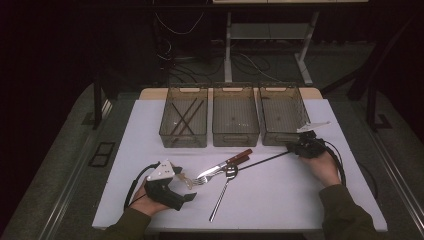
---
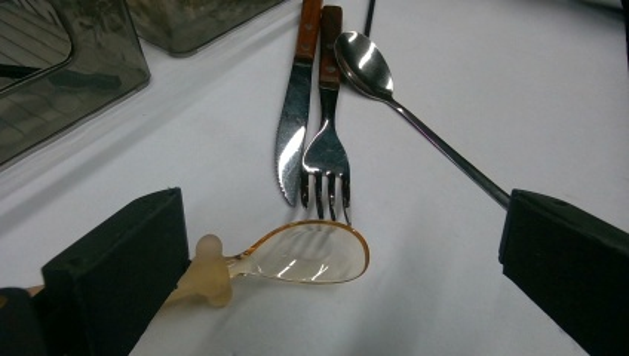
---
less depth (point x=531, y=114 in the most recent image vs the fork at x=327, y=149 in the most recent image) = fork at x=327, y=149 in the most recent image
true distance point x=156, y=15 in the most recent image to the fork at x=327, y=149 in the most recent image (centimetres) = 13.0
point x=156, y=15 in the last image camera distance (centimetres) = 18.8
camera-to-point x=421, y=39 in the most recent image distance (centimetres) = 25.4
